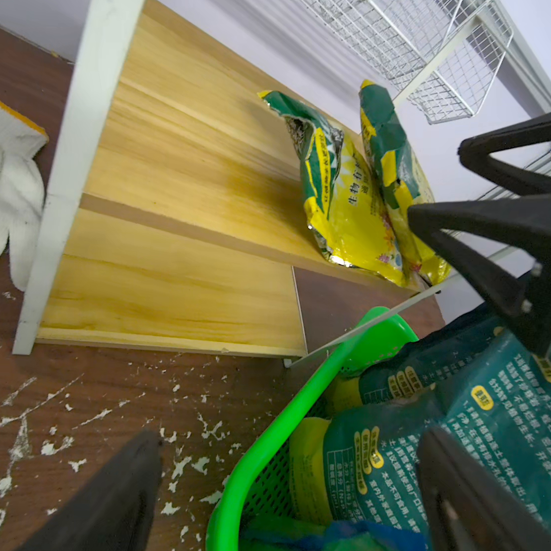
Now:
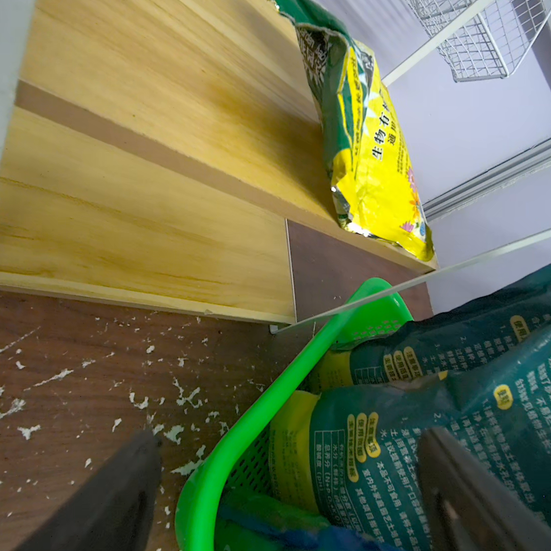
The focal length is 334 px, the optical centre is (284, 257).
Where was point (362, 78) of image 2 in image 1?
[330, 148]
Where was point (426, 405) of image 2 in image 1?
[418, 414]
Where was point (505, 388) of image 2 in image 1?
[480, 388]
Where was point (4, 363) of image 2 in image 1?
[56, 406]
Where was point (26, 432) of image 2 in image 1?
[75, 465]
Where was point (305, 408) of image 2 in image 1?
[318, 433]
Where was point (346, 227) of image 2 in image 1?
[330, 259]
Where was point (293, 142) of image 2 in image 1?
[278, 201]
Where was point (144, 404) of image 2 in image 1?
[172, 438]
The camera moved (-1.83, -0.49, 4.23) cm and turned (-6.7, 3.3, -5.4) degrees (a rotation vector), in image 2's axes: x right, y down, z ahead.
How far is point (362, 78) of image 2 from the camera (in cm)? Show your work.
Match in image 1: (330, 148)
Lens distortion: small, but non-square pixels can throw off triangulation
Depth by eye: about 16.6 cm
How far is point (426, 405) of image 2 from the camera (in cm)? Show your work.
Match in image 1: (418, 414)
Lens distortion: small, but non-square pixels can throw off triangulation
Depth by eye: about 22.3 cm
